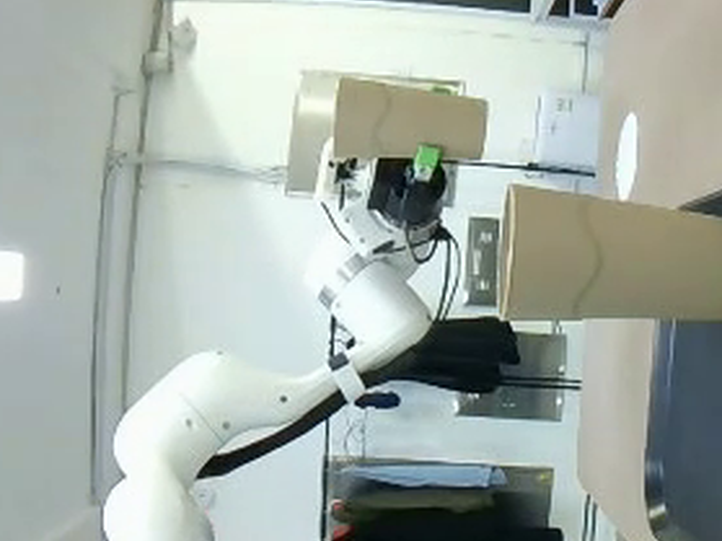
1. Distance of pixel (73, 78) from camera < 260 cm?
nope
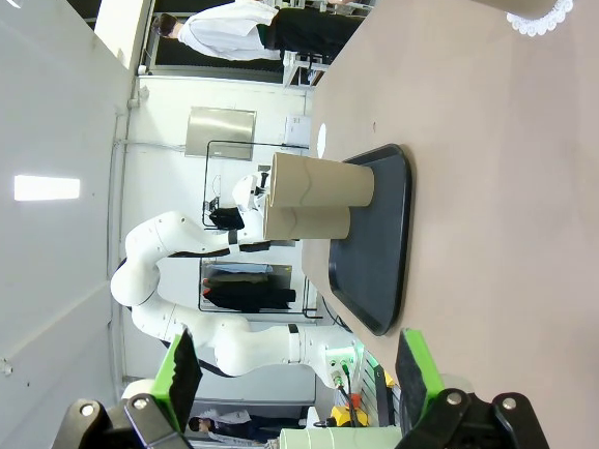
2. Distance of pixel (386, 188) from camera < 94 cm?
yep
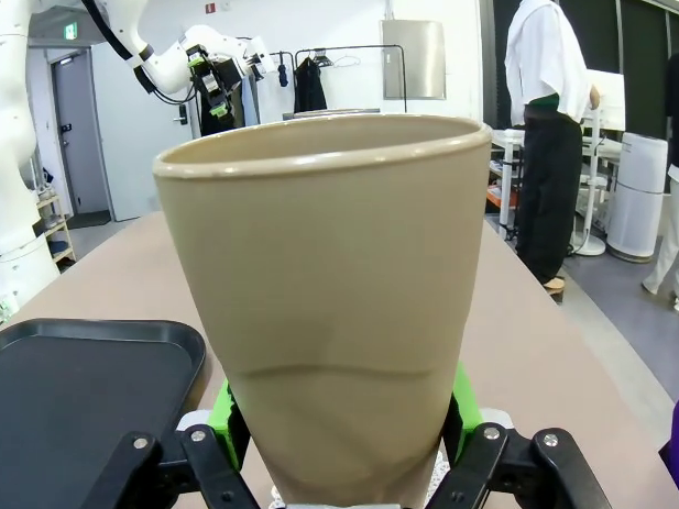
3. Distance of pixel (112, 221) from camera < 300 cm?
nope
